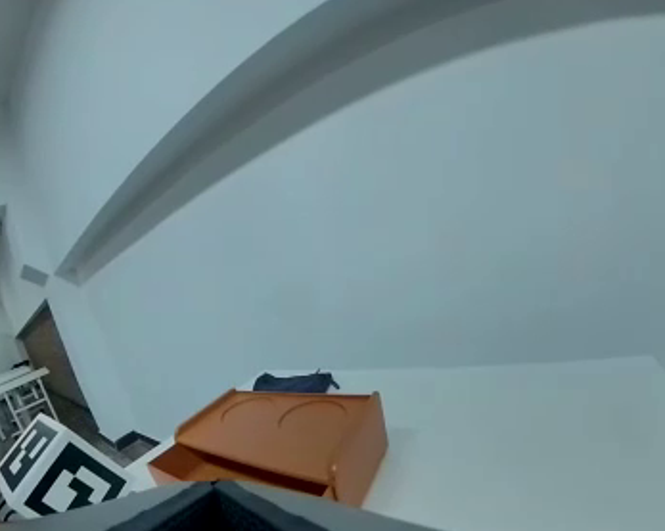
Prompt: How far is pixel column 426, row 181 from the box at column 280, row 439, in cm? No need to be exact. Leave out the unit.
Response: 61

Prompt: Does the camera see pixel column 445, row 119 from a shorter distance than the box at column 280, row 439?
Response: No

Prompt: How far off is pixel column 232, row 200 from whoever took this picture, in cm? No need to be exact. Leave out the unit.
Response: 91

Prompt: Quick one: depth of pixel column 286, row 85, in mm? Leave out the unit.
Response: 766

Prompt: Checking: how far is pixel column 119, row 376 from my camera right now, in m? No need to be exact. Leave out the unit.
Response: 1.59

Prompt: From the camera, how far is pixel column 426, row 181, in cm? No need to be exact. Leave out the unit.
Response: 68

